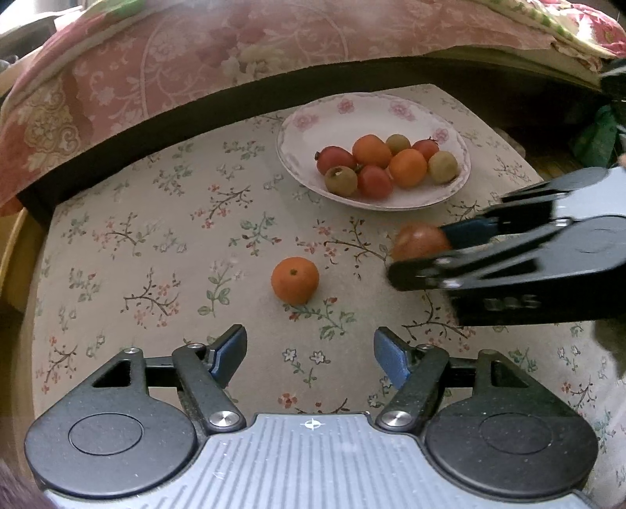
What's the camera depth reading for pixel x=269, y=193?
Answer: 26.3 cm
So how far away from us is pixel x=403, y=82 in this picture?
Answer: 35.0 cm
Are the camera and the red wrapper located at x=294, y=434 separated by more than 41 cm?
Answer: not visible
depth from camera for the orange located at x=294, y=280
Answer: 19.0 cm
